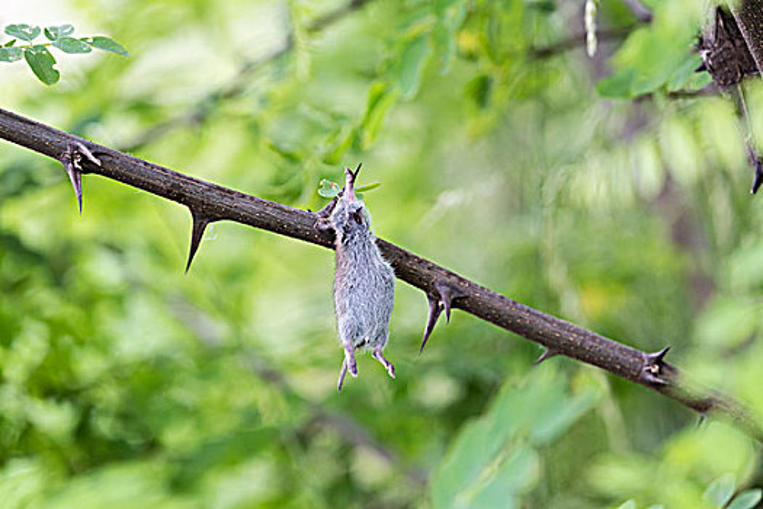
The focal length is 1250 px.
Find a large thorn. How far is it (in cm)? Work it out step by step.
Pixel: (76, 167)
Opposite edges: (76, 141), (80, 214)
Apparent size = √((80 − 76)² + (214 − 141)²) = 73 px
Real size ≈ 2.4 cm
Depth = focal length × real size / apparent size = 1250 × 2.4 / 73 = 41.1 cm
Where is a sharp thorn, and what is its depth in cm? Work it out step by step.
Pixel: (196, 236)
Opposite edges: (186, 272), (201, 215)
Apparent size = √((201 − 186)² + (272 − 215)²) = 59 px
Real size ≈ 1.9 cm
Depth = focal length × real size / apparent size = 1250 × 1.9 / 59 = 40.3 cm
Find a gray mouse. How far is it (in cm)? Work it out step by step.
Pixel: (359, 281)
Opposite edges: (345, 170), (356, 374)
Apparent size = √((356 − 345)² + (374 − 170)²) = 204 px
Real size ≈ 6.7 cm
Depth = focal length × real size / apparent size = 1250 × 6.7 / 204 = 41.1 cm
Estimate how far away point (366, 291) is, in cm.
40.9
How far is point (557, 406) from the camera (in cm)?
60.9
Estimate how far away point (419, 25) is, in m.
0.61
